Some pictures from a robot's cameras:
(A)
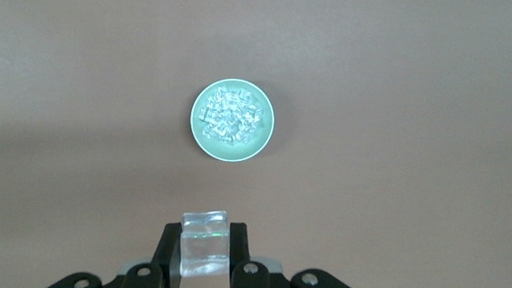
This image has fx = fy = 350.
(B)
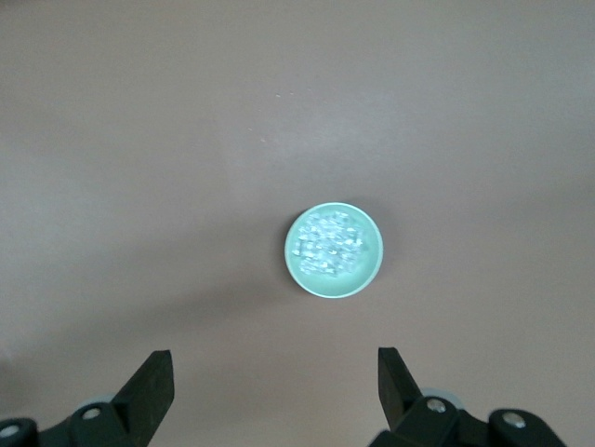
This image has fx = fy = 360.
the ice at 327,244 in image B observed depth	0.525 m
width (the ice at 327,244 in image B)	0.101 m
